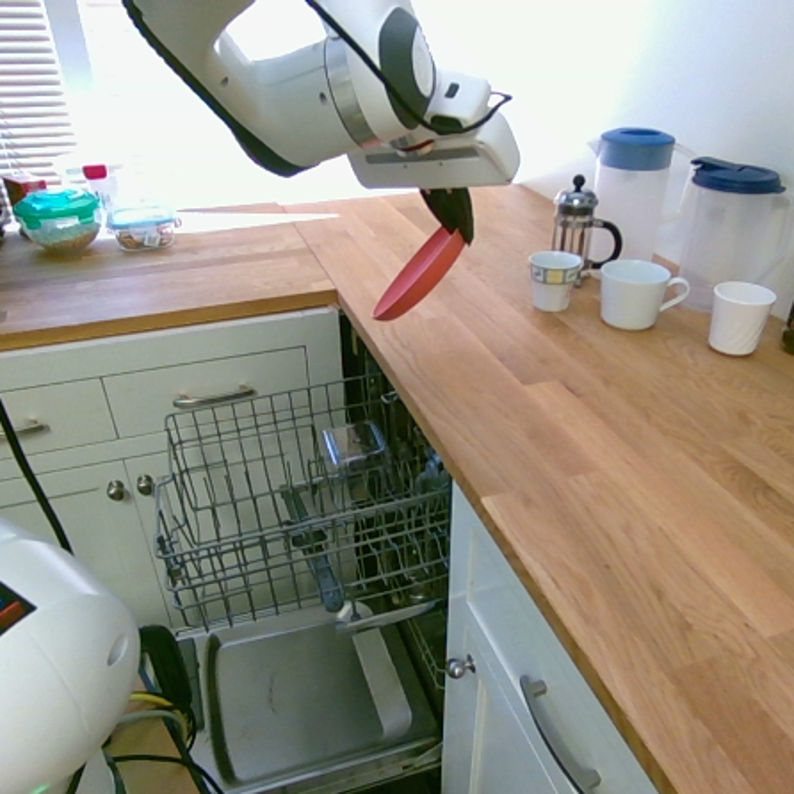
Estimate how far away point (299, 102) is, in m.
0.59
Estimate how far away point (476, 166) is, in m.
0.73
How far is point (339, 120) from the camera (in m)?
0.59
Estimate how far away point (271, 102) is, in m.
0.59
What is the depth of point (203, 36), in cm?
46.2
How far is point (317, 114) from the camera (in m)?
0.59
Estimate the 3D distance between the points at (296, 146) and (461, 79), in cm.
19.9
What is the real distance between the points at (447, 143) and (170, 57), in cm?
29.6
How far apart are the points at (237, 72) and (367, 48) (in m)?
0.11
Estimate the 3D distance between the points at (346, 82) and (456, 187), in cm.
23.6
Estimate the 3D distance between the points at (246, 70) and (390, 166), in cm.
24.2
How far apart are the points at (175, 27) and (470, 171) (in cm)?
36.1
